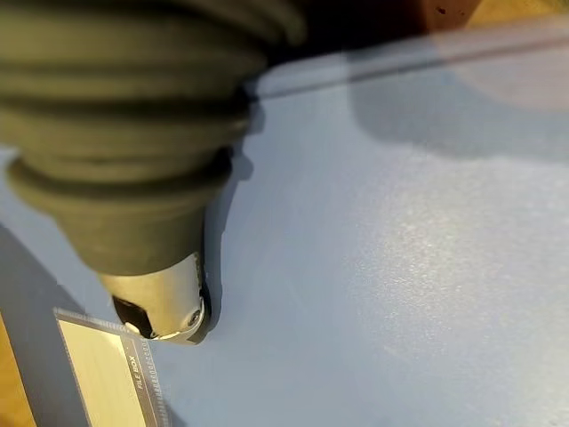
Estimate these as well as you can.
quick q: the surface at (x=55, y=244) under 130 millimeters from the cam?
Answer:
No.
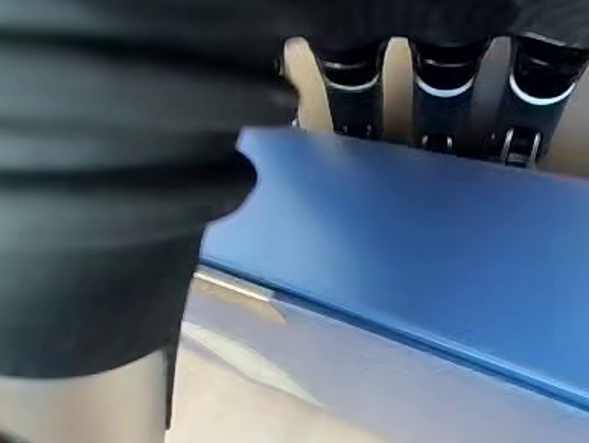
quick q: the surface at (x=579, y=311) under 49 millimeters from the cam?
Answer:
No.
